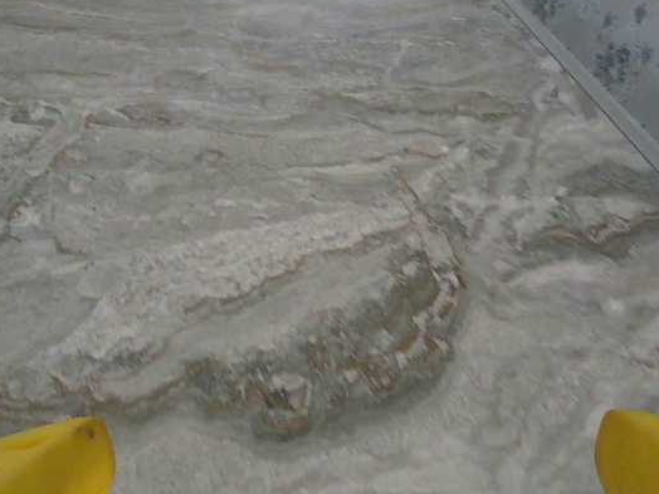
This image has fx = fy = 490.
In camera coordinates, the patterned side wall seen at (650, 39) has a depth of 35.0 centimetres.
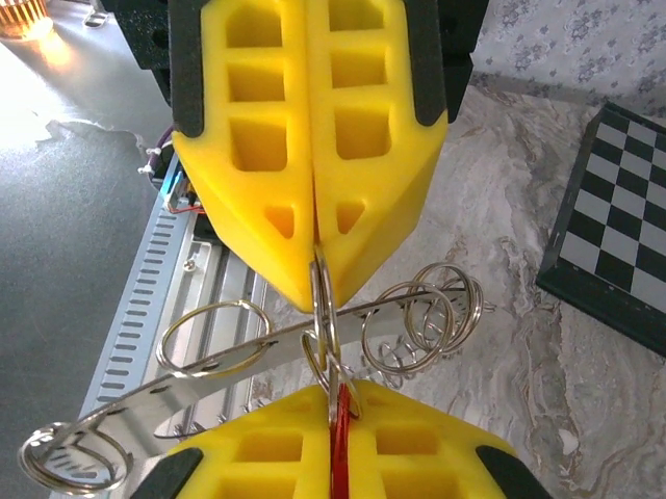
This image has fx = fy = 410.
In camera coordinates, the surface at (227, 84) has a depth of 7.5 centimetres.
